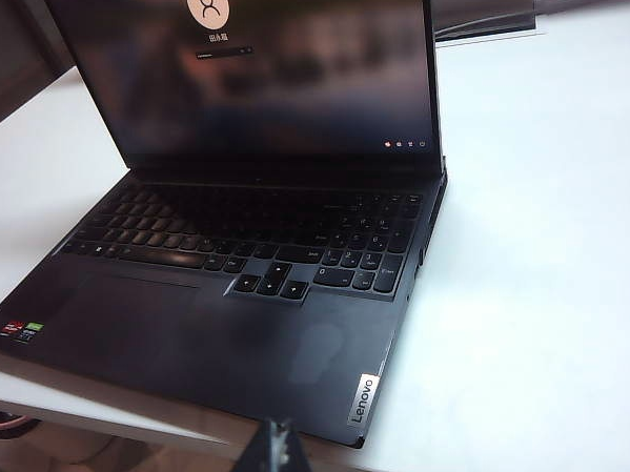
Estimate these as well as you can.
In the depth comparison of the surface at <490, 397> and the surface at <45, 286>, the closer one is the surface at <490, 397>.
In the depth comparison of the surface at <265, 27> and the surface at <366, 386>, the closer one is the surface at <366, 386>.
In the depth comparison of the surface at <159, 466> and the surface at <625, 127>, the closer one is the surface at <625, 127>.
